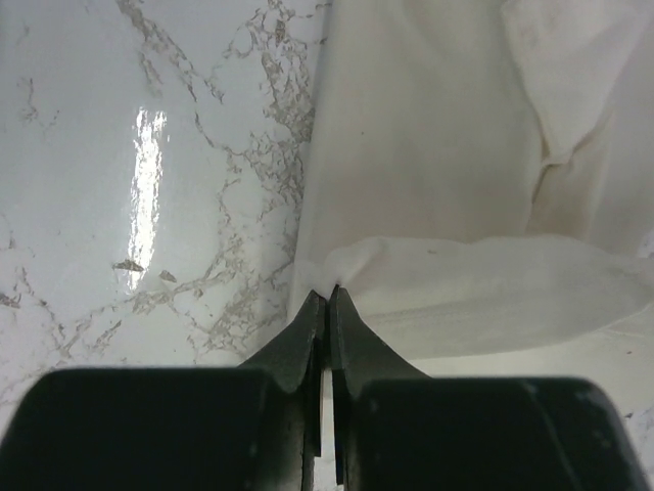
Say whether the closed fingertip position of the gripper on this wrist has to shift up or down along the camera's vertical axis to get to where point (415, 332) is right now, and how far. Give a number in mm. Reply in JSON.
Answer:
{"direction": "down", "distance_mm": 21}

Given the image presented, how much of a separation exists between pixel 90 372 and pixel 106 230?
192 millimetres

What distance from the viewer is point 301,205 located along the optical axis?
216 mm

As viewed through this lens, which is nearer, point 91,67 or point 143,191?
point 91,67

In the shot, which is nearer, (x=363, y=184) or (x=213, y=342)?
(x=363, y=184)

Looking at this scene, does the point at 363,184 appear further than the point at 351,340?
Yes

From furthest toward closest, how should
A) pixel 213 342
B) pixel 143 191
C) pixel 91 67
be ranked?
pixel 213 342 > pixel 143 191 > pixel 91 67

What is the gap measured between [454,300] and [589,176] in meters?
0.12

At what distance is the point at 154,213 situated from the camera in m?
0.20

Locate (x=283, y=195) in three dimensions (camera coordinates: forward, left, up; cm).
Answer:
(21.3, 2.6, 2.7)

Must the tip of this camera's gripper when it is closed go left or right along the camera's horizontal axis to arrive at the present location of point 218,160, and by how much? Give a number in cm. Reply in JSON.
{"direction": "left", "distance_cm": 5.5}

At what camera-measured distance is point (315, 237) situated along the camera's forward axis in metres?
0.22

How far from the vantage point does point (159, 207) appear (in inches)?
7.95

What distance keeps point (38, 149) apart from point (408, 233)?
7.39 inches

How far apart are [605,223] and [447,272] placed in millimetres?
148

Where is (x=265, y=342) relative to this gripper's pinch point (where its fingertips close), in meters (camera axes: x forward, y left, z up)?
(0.094, 0.039, -0.039)

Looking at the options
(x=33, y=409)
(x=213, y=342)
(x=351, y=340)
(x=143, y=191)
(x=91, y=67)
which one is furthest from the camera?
(x=213, y=342)

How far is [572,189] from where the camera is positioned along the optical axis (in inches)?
9.11

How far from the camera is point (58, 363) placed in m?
0.22

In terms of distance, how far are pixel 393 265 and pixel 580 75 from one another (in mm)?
137

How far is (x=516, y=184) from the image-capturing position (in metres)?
0.23

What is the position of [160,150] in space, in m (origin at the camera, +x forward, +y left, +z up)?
(0.192, 0.083, 0.047)

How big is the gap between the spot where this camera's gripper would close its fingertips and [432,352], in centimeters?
7.4

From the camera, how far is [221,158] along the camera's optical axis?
0.20m

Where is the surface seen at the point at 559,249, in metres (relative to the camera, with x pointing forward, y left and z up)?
(0.201, -0.114, -0.001)

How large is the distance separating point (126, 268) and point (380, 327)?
13.7 centimetres

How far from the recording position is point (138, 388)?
0.109ft
